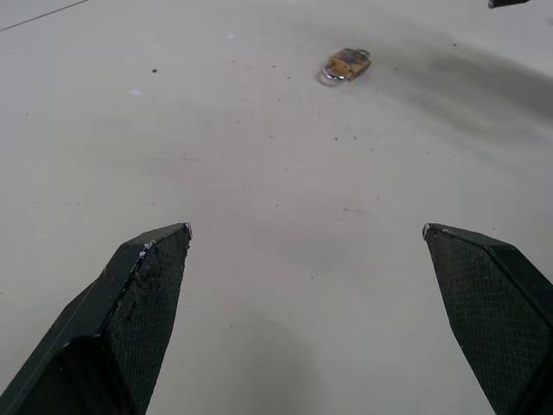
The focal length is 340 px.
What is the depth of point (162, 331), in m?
0.077
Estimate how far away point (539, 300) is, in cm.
6.2
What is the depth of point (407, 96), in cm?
25.1
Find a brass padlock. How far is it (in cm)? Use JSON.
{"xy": [348, 64], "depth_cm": 24.9}
